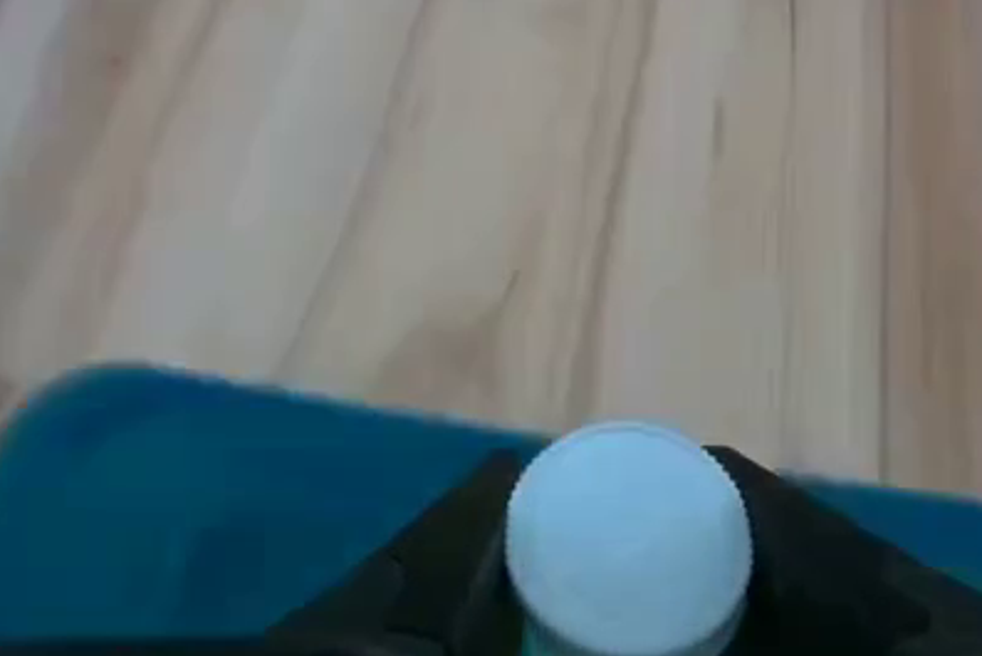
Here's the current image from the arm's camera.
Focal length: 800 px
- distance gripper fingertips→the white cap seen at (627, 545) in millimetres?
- about 28 mm
